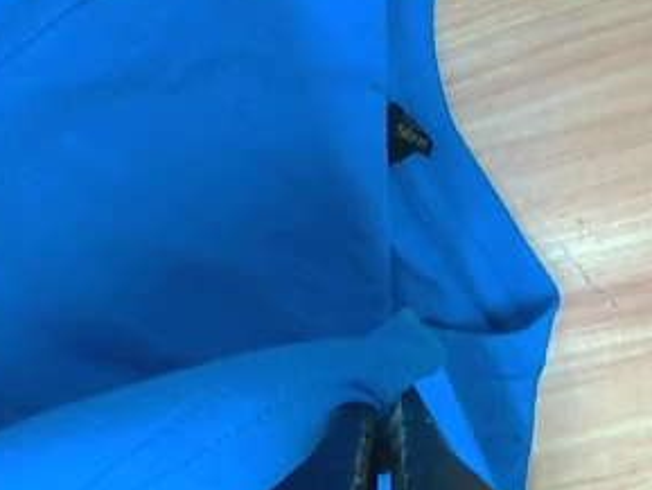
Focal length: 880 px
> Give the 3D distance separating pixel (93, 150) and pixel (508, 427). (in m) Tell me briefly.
Somewhere around 0.155 m.
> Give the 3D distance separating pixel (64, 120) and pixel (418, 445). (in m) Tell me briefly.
Somewhere around 0.181 m.
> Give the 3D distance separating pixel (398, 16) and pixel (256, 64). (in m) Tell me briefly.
Somewhere around 0.043 m.
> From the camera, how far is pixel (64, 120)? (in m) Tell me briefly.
Close to 0.258 m.
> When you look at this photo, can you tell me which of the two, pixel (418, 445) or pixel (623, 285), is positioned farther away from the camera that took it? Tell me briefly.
Pixel (623, 285) is deeper.
